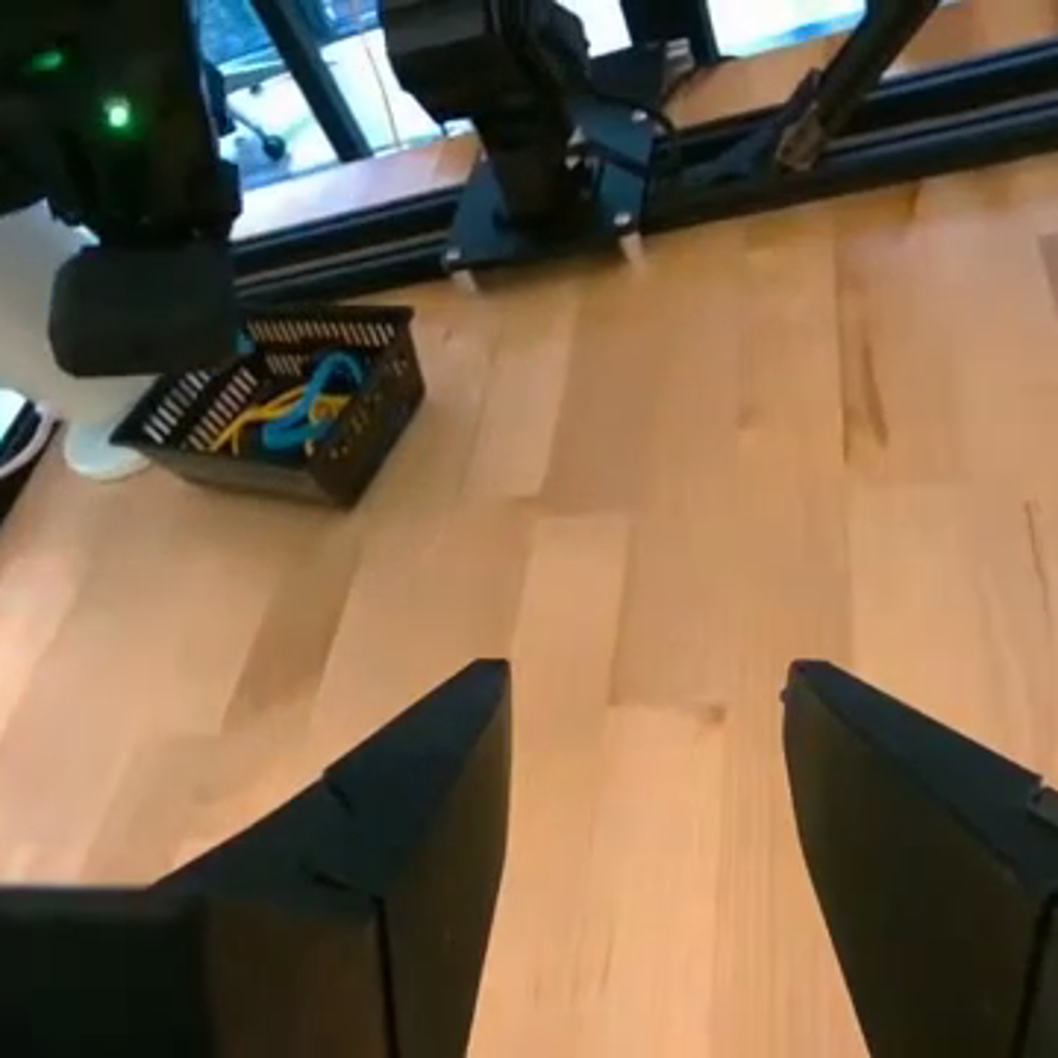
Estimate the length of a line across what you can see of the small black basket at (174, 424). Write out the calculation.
True size ≈ 16.3 cm
Edges: (136, 405), (415, 405)
Apparent size = 415 − 136 = 279 px
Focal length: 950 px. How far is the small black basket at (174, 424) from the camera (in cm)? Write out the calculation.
Distance from the camera = focal length × true size ÷ apparent size = 950 × 16.3 ÷ 279 = 55.5 cm
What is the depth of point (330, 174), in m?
0.751
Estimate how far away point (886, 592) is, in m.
0.366
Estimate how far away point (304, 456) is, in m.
0.498
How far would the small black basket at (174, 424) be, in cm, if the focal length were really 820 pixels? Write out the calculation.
Distance from the camera = focal length × true size ÷ apparent size = 820 × 16.3 ÷ 279 = 47.9 cm
